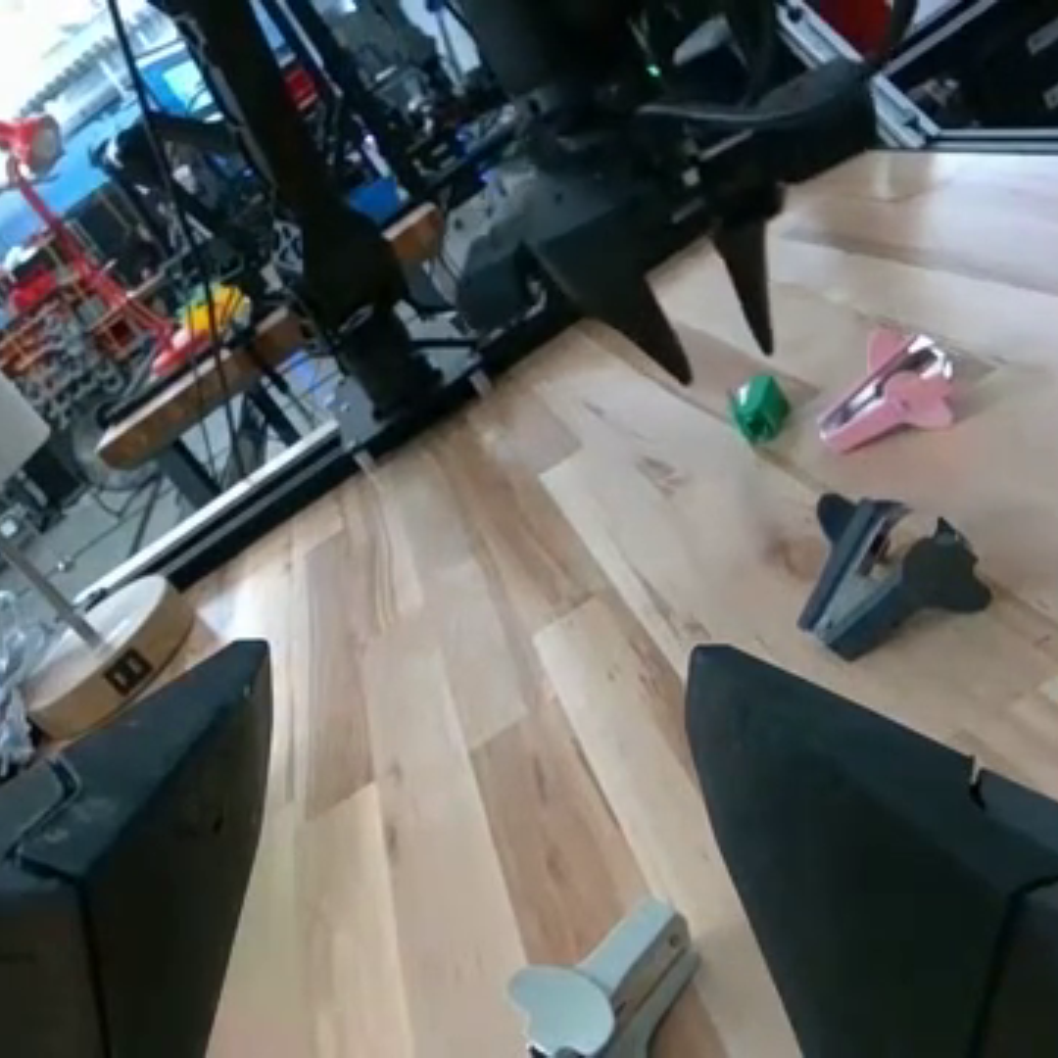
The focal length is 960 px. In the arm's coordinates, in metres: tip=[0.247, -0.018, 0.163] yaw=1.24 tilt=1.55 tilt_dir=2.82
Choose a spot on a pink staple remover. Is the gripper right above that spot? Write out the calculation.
Pink staple remover: at (897, 398)
Spot straight below the gripper: below the picture
Gap right in the picture: about 0.141 m
Gap up in the picture: about 0.280 m
Picture right, in the arm's axes = (cos(yaw), sin(yaw)) = (cos(1.24), sin(1.24)) = (0.325, 0.946)
Picture up, in the arm's axes = (-sin(yaw), cos(yaw)) = (-0.946, 0.325)
Move = gap right * picture right + gap up * picture up = 0.141 * (0.325, 0.946) + 0.280 * (-0.946, 0.325) = (-0.219, 0.224) m
New position = tip + move = (0.247, -0.018) + (-0.219, 0.224) = (0.028, 0.206) m
Distance to move = sqrt((-0.219)^2 + 0.224^2) = 0.313 m
Lined up (within 0.02 m)? 0.313 >= 0.02, so no
